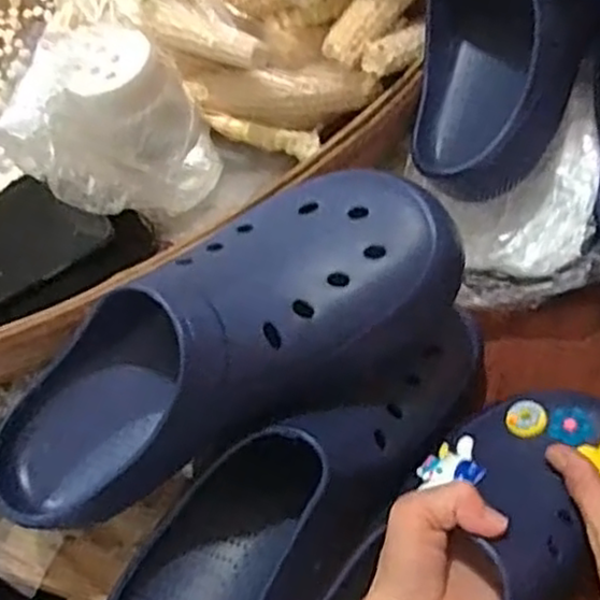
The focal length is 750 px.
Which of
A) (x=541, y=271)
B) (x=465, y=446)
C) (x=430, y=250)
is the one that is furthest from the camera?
(x=541, y=271)

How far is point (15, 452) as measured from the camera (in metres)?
0.472

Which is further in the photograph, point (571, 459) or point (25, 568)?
point (25, 568)

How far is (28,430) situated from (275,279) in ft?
0.612

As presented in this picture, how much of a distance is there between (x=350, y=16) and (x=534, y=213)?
196 millimetres

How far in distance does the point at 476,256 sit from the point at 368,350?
0.147 meters

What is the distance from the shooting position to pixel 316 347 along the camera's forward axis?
403 millimetres

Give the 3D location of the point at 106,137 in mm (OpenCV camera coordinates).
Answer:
(-132, -113, 519)

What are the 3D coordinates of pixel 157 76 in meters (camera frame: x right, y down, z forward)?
(-0.099, -0.156, 0.523)

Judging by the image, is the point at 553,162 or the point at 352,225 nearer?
the point at 352,225

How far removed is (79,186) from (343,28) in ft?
0.710

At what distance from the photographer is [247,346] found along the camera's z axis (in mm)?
385

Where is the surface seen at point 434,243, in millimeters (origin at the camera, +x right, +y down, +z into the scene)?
(74, -31, 405)

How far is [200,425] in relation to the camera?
422 millimetres

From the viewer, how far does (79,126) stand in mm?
504

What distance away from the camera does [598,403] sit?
1.478 feet

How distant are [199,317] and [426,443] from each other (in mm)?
174

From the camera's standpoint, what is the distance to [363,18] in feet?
1.723

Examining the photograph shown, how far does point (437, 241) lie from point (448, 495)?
13.4 centimetres

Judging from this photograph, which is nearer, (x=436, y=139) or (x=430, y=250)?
(x=430, y=250)

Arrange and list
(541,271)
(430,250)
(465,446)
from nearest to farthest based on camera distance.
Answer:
(430,250), (465,446), (541,271)

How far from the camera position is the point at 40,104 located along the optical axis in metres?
0.489

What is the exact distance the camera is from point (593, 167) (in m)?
0.512
